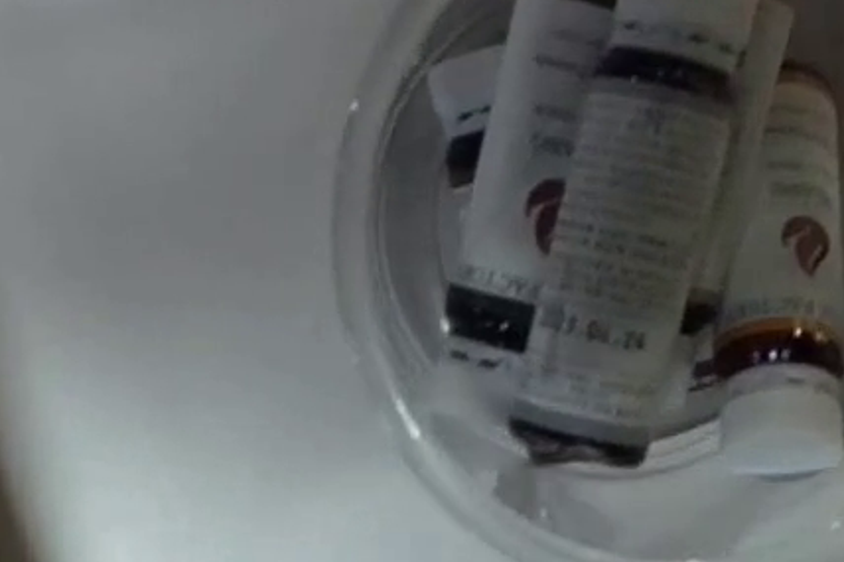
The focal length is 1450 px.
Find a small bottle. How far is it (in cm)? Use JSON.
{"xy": [655, 113], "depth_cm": 22.8}
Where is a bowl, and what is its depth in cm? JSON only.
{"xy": [681, 531], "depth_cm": 27.2}
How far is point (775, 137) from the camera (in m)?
0.268
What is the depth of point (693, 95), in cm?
22.8
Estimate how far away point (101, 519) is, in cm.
28.8
